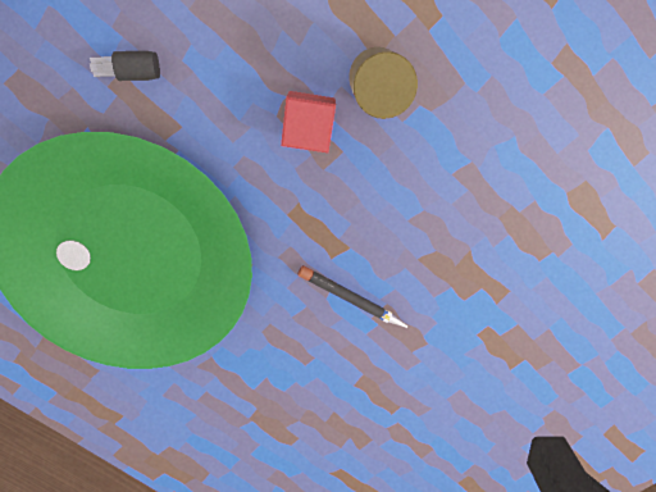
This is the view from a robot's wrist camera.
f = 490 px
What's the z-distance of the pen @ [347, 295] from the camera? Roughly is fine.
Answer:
Approximately 389 mm
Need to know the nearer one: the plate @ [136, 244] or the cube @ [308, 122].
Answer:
The cube
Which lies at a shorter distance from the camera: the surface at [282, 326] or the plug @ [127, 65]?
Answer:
The plug @ [127, 65]
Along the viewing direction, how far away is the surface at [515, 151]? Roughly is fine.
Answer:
Approximately 350 mm
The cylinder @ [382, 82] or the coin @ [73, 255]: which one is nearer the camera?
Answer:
The cylinder
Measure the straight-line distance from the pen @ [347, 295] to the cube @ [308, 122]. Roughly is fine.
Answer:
Approximately 145 mm
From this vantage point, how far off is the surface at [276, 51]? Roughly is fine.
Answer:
Approximately 322 mm
